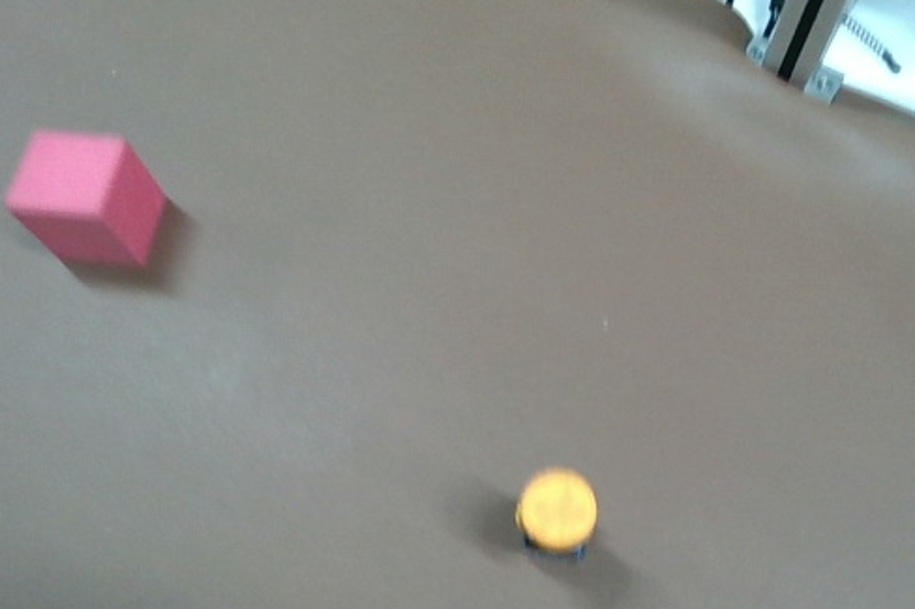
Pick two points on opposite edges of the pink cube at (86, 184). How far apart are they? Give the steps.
True size ≈ 8.2 cm
Opposite edges: (80, 260), (91, 135)
Size in pixels = √((91 − 80)² + (260 − 135)²) = 125 px
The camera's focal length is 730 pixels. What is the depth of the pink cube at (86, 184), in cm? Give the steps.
Depth = focal length × true size / size in pixels = 730 × 8.2 / 125 = 47.9 cm
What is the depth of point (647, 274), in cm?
50.0
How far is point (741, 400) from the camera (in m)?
0.47
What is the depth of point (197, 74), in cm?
55.6
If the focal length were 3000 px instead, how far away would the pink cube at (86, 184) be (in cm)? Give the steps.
Depth = focal length × true size / size in pixels = 3000 × 8.2 / 125 = 196.8 cm
